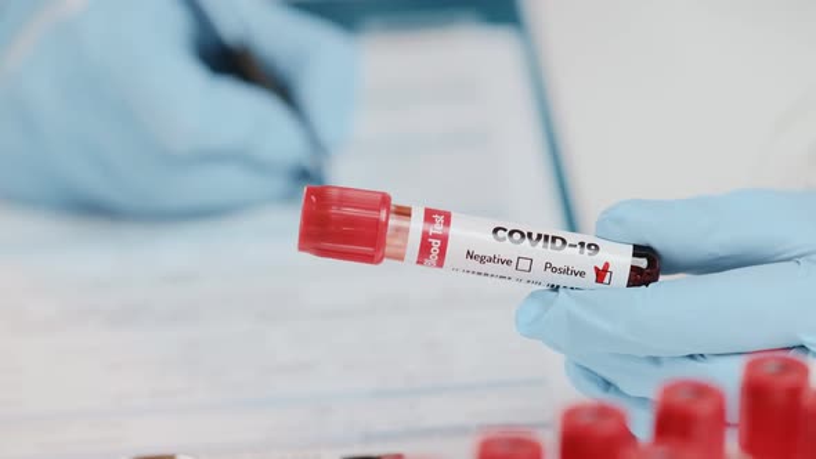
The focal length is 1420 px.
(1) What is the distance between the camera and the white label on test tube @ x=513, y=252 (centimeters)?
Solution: 32.4 cm
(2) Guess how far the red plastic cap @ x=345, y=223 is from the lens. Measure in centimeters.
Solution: 32.0 cm
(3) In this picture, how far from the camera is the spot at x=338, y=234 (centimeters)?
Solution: 32.1 cm
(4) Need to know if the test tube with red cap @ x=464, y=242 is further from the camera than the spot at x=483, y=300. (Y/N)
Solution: N
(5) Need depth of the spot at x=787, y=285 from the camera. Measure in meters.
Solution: 0.336 m
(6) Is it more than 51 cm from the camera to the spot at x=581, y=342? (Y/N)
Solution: N
